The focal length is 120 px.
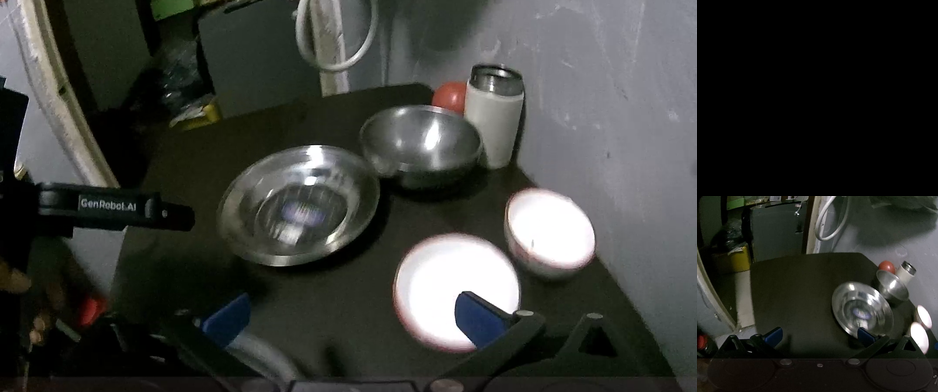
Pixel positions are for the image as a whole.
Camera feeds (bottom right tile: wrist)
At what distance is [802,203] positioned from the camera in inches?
25.92

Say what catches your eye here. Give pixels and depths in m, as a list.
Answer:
- black table (795, 289): 0.275 m
- blue sticker (862, 314): 0.254 m
- yellow box (733, 259): 1.129 m

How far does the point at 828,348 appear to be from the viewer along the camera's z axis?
191 mm

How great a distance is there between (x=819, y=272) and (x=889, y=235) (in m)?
0.330

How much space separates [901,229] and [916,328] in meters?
0.351

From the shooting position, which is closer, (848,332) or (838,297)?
(848,332)

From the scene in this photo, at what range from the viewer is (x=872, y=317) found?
25.1 centimetres

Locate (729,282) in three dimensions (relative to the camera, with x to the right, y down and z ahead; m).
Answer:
(-1.143, -0.164, 1.188)

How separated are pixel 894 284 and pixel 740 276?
1619mm

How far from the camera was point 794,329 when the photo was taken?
205mm

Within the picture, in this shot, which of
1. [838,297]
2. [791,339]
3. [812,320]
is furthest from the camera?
[838,297]

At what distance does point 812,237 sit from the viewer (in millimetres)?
649

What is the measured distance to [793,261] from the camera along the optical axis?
0.359 m

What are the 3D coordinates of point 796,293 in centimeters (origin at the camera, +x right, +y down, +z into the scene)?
(-4.8, -0.2, 26.8)

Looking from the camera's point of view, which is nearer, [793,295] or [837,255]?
[793,295]

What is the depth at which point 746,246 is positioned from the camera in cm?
113.2

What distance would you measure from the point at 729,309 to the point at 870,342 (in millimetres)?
1044

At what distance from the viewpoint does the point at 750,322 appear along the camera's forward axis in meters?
0.934
